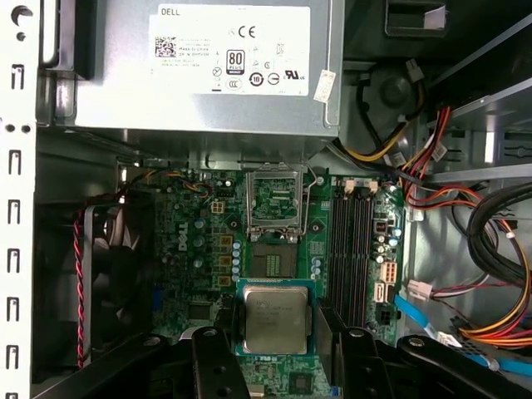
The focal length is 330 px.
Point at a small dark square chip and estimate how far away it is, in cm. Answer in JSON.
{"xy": [300, 381], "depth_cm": 30.6}
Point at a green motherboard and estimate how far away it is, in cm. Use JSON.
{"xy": [205, 249], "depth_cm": 30.4}
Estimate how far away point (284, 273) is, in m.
0.302
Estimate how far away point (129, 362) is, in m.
0.088
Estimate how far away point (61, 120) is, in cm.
15.9
